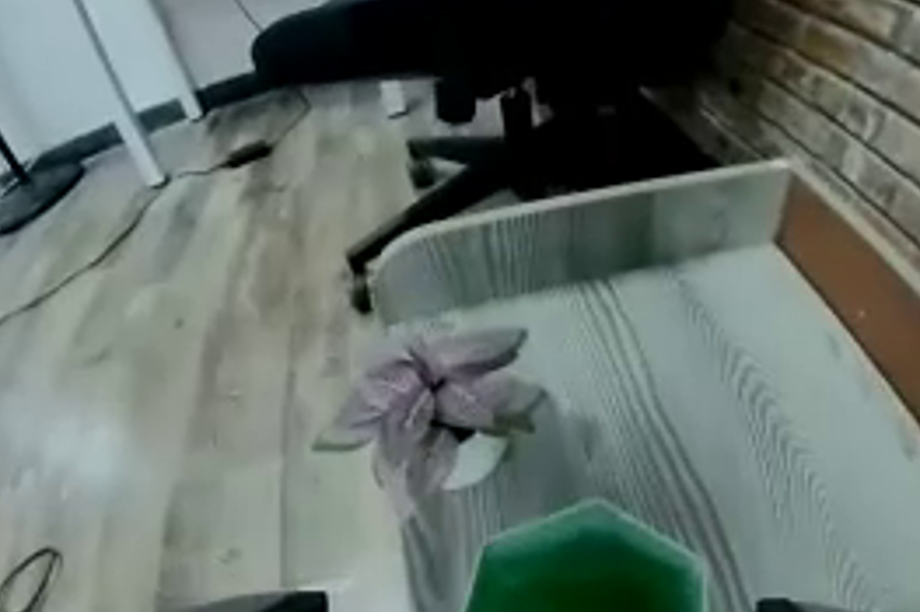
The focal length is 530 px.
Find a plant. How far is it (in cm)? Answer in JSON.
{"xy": [428, 396], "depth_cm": 21.8}
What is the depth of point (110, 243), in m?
1.176
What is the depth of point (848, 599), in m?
0.207
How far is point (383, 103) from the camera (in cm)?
153.9
